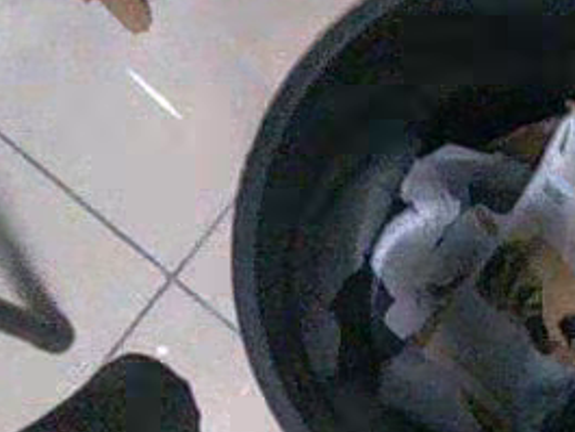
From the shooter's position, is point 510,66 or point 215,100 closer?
point 510,66

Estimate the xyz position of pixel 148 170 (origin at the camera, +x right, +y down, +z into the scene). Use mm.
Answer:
(-94, -30, 635)

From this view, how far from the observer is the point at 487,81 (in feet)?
1.544

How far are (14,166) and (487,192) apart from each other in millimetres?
335

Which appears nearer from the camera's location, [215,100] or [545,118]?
[545,118]

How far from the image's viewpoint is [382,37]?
38.6cm

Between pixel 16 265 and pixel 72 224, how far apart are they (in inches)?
1.92

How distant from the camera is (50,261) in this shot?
2.090ft

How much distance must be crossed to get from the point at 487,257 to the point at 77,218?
294 millimetres

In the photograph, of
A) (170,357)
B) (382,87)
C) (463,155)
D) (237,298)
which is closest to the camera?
(237,298)

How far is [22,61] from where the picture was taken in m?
0.667

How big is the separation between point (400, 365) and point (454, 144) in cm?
13.8

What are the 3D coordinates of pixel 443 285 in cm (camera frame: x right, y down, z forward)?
(9.8, 4.4, 54.6)

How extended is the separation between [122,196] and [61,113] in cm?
7.4

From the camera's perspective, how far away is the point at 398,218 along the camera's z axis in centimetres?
56.5

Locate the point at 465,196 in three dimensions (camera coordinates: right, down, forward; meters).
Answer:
(0.109, -0.012, 0.539)

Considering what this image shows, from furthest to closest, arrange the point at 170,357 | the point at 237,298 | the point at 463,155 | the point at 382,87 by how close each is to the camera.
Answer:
the point at 170,357 → the point at 463,155 → the point at 382,87 → the point at 237,298

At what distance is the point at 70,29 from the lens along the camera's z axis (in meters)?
0.663

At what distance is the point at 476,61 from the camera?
1.480ft

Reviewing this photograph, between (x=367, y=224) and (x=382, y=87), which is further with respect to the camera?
(x=367, y=224)

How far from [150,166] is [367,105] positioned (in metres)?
0.233

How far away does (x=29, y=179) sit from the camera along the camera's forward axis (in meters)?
0.651

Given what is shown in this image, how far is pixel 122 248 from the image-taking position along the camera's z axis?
62.9cm
